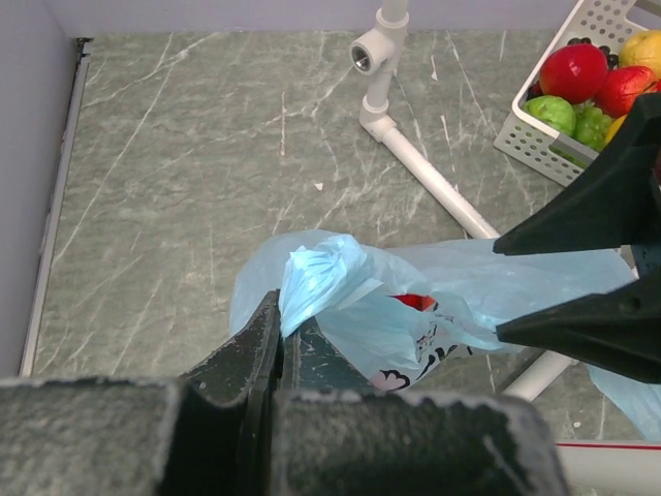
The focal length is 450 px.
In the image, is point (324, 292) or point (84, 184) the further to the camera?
point (84, 184)

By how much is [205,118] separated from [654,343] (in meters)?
0.550

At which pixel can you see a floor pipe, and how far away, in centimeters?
[430,176], 56.3 centimeters

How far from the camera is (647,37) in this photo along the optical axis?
624 mm

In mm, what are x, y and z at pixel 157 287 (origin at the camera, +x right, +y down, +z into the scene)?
(-202, 46, 509)

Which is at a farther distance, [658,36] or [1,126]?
[658,36]

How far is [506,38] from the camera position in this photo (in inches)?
27.44

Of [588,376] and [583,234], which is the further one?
[588,376]

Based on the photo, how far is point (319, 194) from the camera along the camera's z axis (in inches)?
22.47

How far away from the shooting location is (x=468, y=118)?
63.3cm

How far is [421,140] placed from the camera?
614mm

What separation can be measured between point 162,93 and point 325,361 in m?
0.622

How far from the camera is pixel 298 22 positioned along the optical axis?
0.666 m

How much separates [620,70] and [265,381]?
70.3 centimetres

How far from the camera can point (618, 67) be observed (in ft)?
2.141

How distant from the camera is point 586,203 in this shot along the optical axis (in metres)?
0.256

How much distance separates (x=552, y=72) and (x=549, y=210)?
386 mm

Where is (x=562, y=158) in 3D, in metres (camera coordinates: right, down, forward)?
(0.284, -0.110, 0.559)
